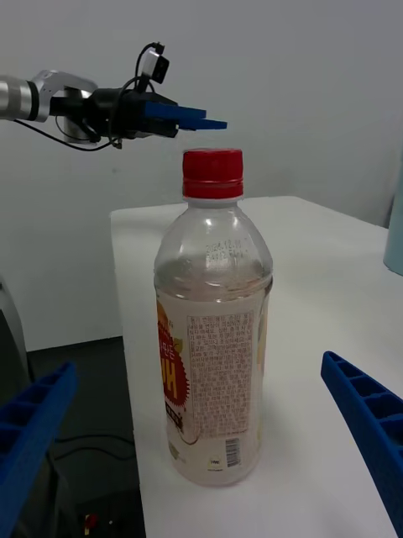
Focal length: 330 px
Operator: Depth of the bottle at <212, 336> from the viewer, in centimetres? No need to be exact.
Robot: Depth: 17 cm.
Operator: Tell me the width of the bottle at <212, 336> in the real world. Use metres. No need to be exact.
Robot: 0.06 m wide.
